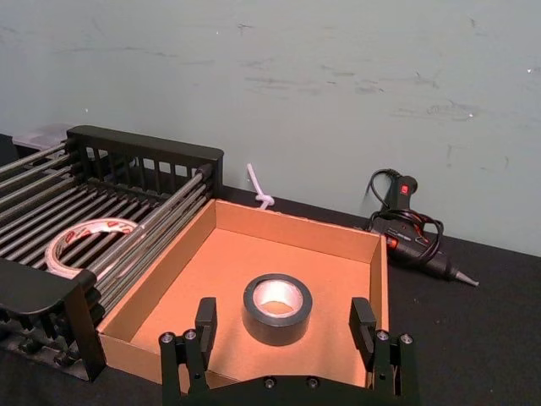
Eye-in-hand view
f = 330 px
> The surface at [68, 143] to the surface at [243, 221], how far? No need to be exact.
around 10 inches
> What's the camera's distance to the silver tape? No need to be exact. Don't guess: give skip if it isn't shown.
around 12 inches
